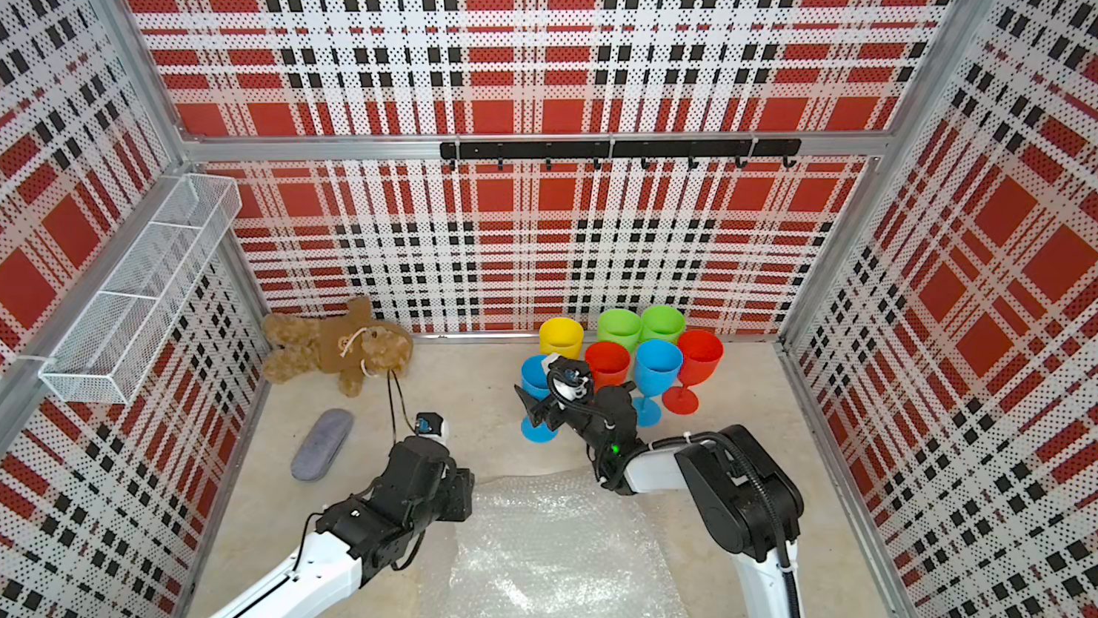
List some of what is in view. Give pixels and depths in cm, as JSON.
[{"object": "red glass in bubble wrap", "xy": [699, 354], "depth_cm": 98.9}, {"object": "black hook rail", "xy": [743, 149], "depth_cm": 90.4}, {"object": "white wire mesh basket", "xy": [105, 359], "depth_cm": 69.6}, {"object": "purple glass in bubble wrap", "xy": [325, 436], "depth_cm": 103.5}, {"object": "brown teddy bear", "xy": [355, 347], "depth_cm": 111.6}]
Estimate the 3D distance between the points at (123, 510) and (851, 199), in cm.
132.4
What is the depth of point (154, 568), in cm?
86.0
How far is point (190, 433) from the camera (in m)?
0.960
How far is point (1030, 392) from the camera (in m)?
0.697
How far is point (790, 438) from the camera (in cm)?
107.9
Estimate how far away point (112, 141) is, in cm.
78.2
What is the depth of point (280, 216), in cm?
103.5
